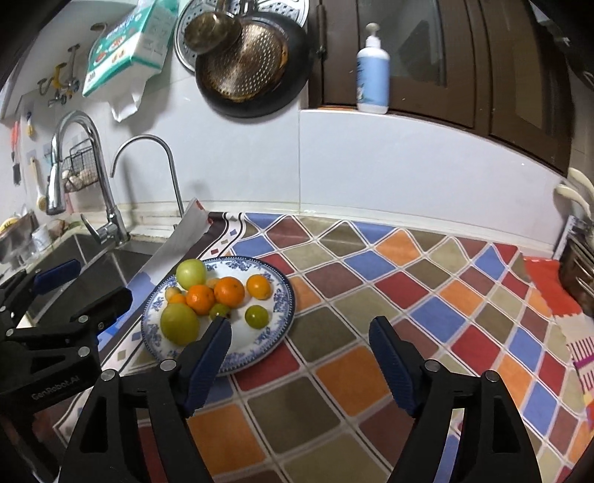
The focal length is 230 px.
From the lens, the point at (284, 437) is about 15.1 cm away.
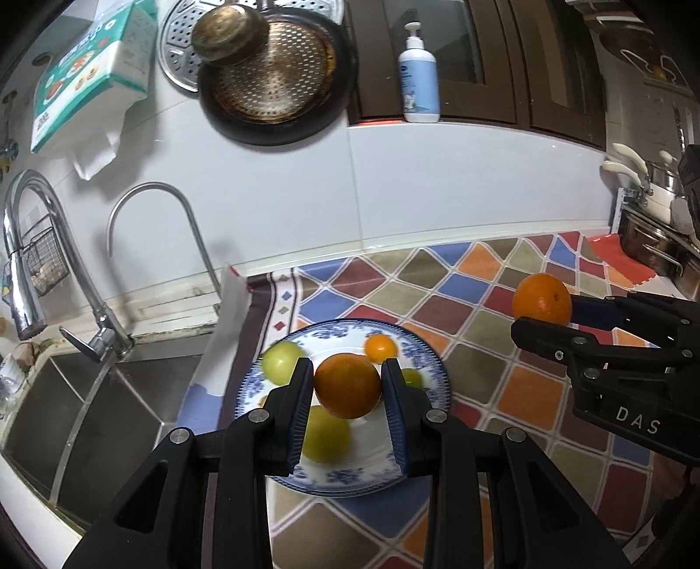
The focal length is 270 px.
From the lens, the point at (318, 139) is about 34.6 cm away.
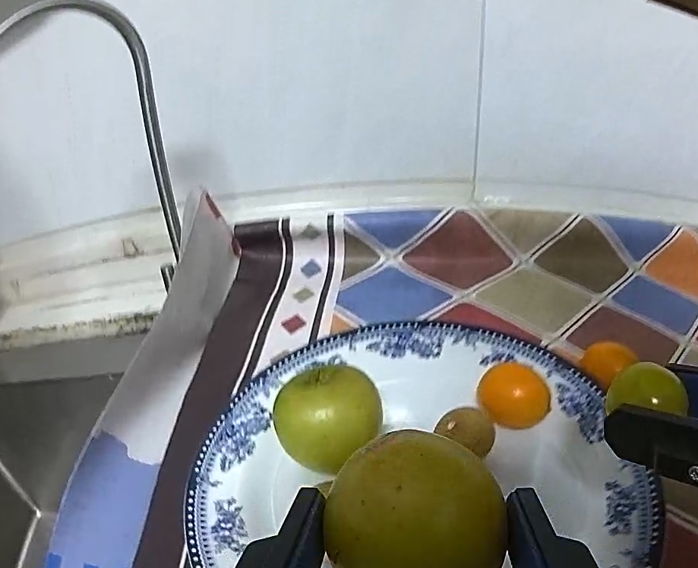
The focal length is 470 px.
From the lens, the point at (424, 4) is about 31.1 cm away.
